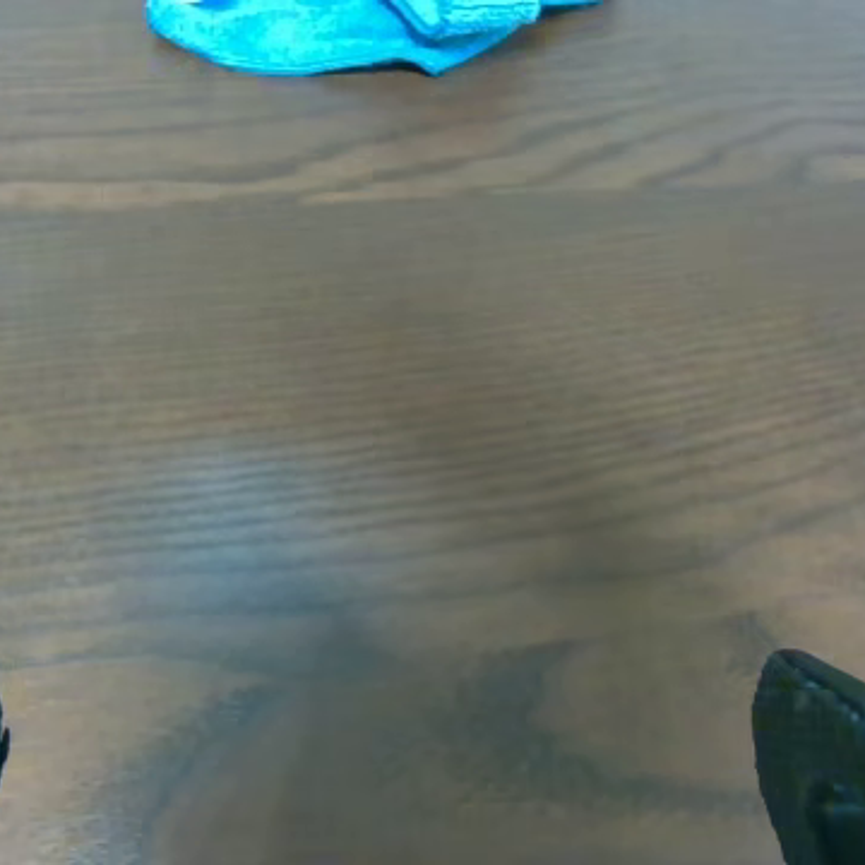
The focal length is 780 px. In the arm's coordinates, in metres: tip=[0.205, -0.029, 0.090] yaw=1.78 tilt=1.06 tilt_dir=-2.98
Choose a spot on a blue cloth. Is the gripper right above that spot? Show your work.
Blue cloth: at (306, 49)
Spot straight below the gripper: (332, 843)
Error right in the picture ~ -0.021 m
Error up in the picture ~ 0.307 m
Picture right, in the arm's axes = (cos(yaw), sin(yaw)) = (cos(1.78), sin(1.78)) = (-0.208, 0.978)
Picture up, in the arm's axes = (-sin(yaw), cos(yaw)) = (-0.978, -0.208)
Move = error right * picture right + error up * picture up = -0.021 * (-0.208, 0.978) + 0.307 * (-0.978, -0.208) = (-0.296, -0.084) m
Target = tip + move = (0.205, -0.029) + (-0.296, -0.084) = (-0.091, -0.113) m
Length of the move = sqrt((-0.296)**2 + (-0.084)**2) = 0.308 m
Lined up (within 0.02 m)? 0.308 >= 0.02, so no
